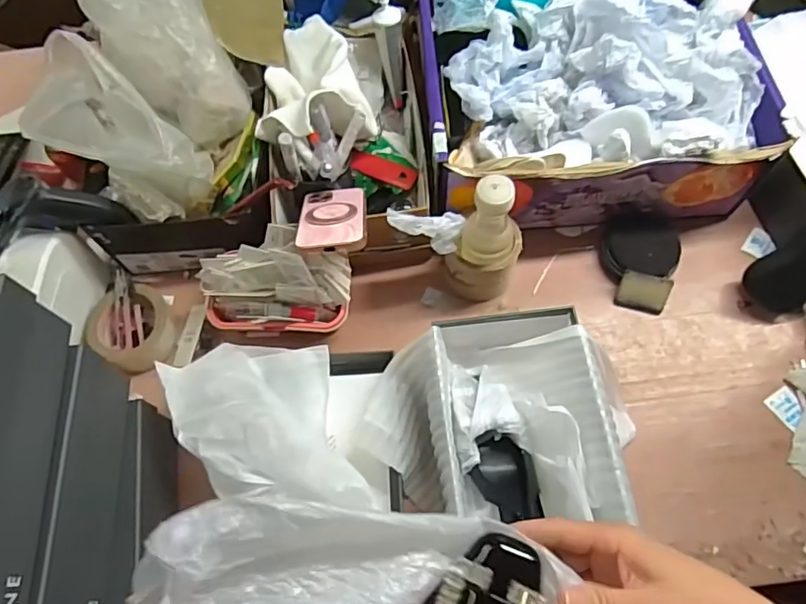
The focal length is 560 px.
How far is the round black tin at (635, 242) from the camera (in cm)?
70.7
